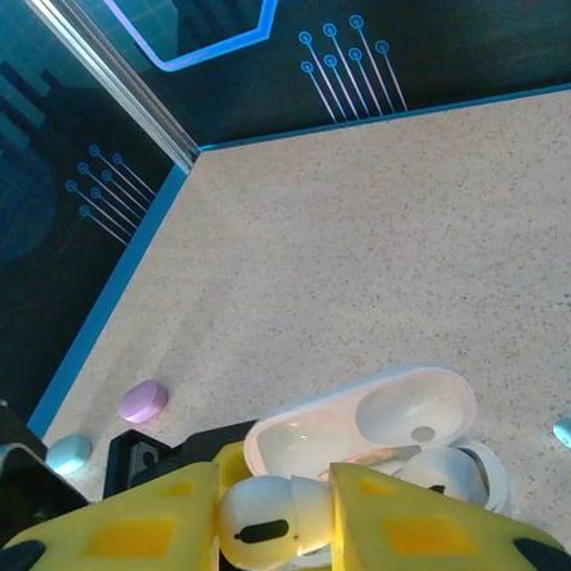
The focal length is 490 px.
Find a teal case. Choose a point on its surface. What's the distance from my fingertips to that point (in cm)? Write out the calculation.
Where the fingertips would meet: pixel (275, 489), depth ≈ 9.3 cm
Teal case: pixel (68, 454), depth ≈ 60.6 cm
Ahead = object depth - fingertip depth = 60.6 - 9.3 = 51.3 cm
Right of the fingertips ≈ -24.9 cm
Down from the fingertips ≈ 14.8 cm
Total distance = √(ahead² + right² + down²) = √(51.3² + (-24.9)² + 14.8²) = 58.9 cm
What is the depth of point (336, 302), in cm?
53.7
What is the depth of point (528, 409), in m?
0.380
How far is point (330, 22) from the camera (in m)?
0.592
